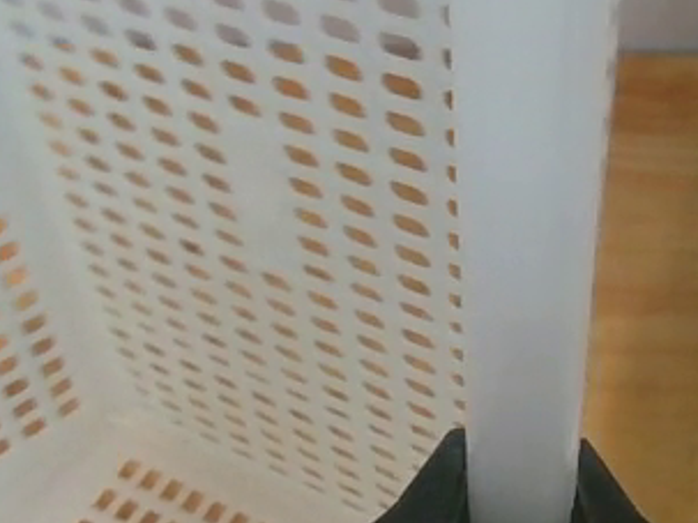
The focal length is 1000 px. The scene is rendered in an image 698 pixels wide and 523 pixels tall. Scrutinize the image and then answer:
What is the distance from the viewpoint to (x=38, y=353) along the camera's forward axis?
33.3 centimetres

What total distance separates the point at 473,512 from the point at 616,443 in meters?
0.235

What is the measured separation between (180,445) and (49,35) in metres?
0.138

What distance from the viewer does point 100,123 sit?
0.277 metres

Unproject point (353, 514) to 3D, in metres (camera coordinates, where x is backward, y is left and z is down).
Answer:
(-0.302, -0.002, 0.077)

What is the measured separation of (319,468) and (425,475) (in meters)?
0.187

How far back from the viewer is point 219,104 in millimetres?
247

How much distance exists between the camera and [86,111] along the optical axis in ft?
0.909

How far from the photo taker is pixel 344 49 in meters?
0.213

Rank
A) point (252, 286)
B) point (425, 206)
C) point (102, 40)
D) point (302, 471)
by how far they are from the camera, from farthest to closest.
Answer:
point (302, 471) > point (252, 286) > point (102, 40) > point (425, 206)

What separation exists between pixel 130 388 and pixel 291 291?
96 mm

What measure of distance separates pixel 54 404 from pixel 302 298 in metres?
0.113

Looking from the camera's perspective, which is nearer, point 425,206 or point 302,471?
point 425,206

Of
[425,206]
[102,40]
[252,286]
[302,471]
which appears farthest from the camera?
[302,471]

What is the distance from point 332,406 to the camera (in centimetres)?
28.8

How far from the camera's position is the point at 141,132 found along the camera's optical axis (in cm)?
26.9

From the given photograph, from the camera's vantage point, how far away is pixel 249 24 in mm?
226

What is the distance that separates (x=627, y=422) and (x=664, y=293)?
0.158ft

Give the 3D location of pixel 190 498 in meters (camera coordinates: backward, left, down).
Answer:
(-0.331, 0.050, 0.077)

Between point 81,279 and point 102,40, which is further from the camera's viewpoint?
point 81,279

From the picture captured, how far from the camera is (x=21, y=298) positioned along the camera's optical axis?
32.1 centimetres

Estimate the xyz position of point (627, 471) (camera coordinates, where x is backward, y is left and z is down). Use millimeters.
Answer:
(-329, -96, 72)
